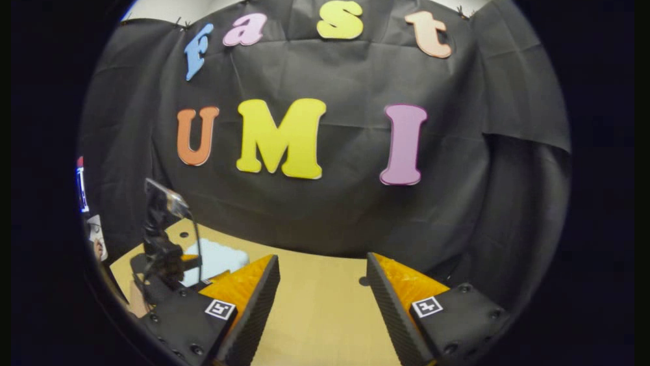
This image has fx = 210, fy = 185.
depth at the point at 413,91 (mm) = 694
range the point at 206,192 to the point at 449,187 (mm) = 1131
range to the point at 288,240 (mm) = 936
